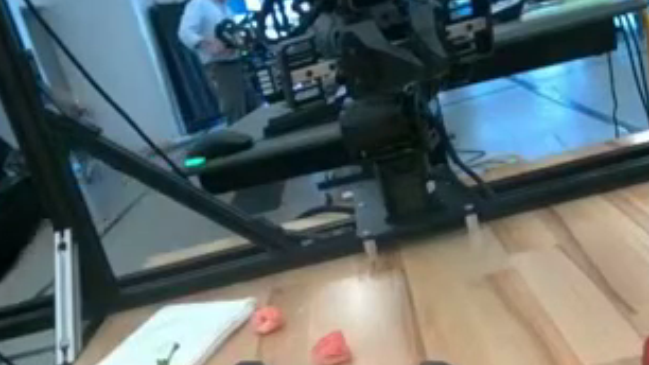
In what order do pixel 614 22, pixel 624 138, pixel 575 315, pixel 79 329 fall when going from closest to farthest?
pixel 575 315
pixel 79 329
pixel 624 138
pixel 614 22

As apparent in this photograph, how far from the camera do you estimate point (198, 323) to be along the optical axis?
2.129 feet

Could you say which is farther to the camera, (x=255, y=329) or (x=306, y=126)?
(x=306, y=126)

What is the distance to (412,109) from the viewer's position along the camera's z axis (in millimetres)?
694

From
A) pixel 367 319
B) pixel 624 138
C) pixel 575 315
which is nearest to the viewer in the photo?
pixel 575 315

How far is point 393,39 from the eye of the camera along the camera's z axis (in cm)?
59.9

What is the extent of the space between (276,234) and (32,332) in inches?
12.41

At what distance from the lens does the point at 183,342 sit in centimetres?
61.3

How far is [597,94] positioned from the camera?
13.173ft

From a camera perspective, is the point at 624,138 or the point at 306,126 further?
the point at 306,126

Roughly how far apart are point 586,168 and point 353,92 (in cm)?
32.2

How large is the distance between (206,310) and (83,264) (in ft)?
0.573

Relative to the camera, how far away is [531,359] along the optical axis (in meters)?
0.457

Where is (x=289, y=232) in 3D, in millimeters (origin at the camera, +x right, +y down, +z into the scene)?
(-40, 57, 771)

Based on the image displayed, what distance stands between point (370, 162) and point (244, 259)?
0.579 feet

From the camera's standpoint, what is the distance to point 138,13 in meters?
5.201

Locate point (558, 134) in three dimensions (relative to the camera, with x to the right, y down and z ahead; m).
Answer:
(1.162, -0.229, 3.548)

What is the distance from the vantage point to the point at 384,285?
0.645 m

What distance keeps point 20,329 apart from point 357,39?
20.93 inches

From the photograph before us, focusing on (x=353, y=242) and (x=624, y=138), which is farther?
(x=624, y=138)

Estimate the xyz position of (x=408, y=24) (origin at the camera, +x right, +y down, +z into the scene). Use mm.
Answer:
(67, -126, 581)

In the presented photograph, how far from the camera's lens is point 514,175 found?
800 mm

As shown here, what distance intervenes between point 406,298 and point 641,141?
381 mm
